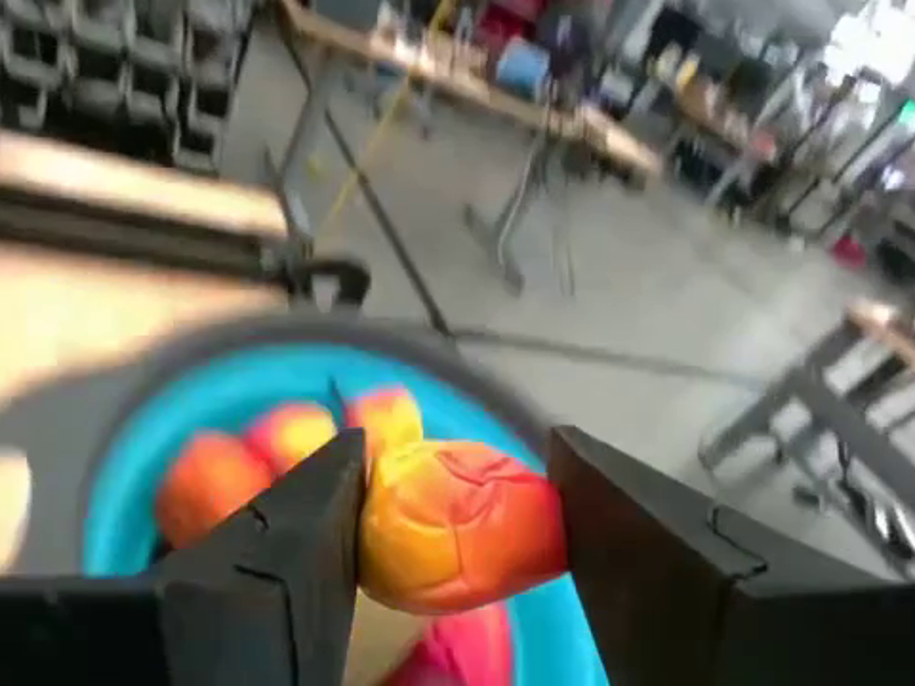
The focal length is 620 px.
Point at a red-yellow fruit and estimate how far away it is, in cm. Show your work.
Location: (216, 477)
Opposite edges: (159, 521), (247, 448)
Apparent size = √((247 - 159)² + (521 - 448)²) = 114 px
Physical size ≈ 3.3 cm
Depth = focal length · physical size / apparent size = 620 · 3.3 / 114 = 17.9 cm
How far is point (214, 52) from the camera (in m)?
1.946
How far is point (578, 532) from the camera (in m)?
0.091
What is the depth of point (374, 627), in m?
0.155
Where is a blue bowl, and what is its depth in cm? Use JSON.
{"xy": [260, 378], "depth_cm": 23.5}
